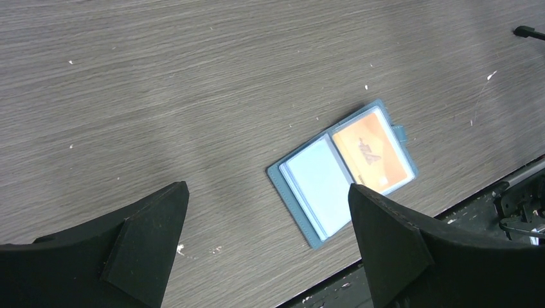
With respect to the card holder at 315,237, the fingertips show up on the left side of the frame.
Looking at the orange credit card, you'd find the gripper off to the left in this shot.
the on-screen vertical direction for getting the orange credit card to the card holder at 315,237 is down
